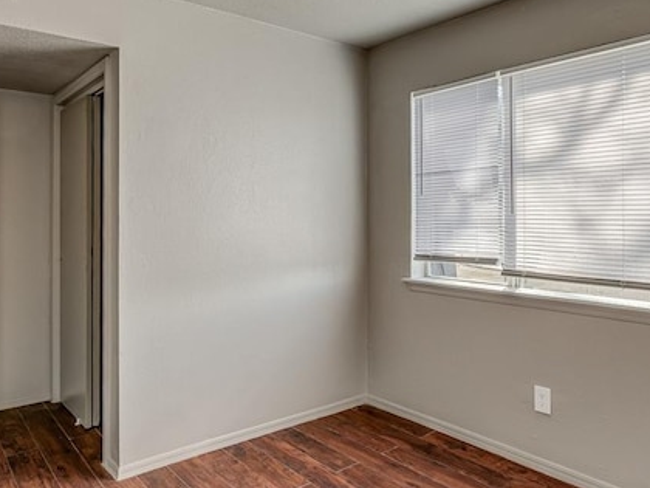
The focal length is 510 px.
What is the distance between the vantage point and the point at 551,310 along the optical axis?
2674 mm

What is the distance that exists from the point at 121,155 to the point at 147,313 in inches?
31.9

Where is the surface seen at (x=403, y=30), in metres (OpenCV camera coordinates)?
(0.47, -1.31, 3.15)

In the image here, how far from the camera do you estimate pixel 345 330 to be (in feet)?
11.5

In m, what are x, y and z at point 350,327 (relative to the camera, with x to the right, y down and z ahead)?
(0.16, 0.56, 3.52)

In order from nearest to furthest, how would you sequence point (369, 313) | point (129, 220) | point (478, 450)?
1. point (129, 220)
2. point (478, 450)
3. point (369, 313)

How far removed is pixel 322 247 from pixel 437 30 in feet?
4.85

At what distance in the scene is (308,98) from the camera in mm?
3188

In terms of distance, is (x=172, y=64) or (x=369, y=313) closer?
(x=172, y=64)

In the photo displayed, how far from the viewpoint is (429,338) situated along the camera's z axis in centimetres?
322

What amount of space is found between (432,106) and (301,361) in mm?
1771

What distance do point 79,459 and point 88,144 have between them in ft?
5.81

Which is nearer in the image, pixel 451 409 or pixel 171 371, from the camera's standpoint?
pixel 171 371

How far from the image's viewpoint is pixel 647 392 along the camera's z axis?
2409 millimetres

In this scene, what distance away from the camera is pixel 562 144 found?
2.60 m

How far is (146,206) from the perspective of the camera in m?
2.51

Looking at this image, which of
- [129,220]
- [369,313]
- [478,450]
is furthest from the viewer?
[369,313]

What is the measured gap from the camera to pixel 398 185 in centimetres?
336

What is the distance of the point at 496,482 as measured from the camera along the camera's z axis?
8.64 feet

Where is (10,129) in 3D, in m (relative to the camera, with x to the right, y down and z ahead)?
(-2.10, -0.76, 3.17)

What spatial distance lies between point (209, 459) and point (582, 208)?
2236 millimetres

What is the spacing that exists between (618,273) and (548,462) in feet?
3.27
